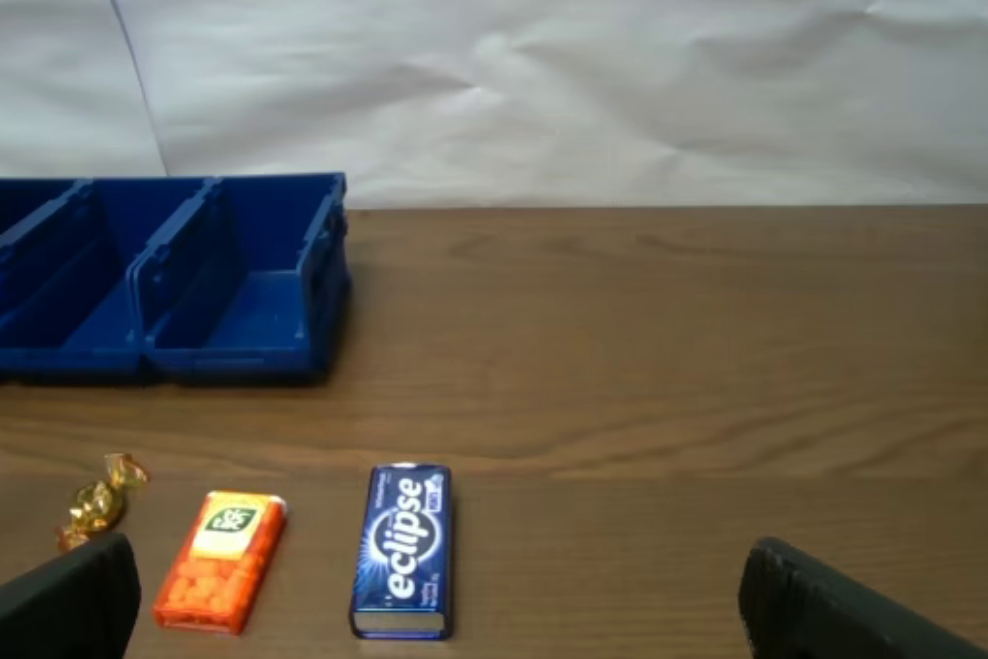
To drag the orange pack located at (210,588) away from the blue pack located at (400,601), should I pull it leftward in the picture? Yes.
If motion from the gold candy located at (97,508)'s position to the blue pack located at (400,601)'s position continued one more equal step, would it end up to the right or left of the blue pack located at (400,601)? Right.
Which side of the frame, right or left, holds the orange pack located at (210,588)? Left.
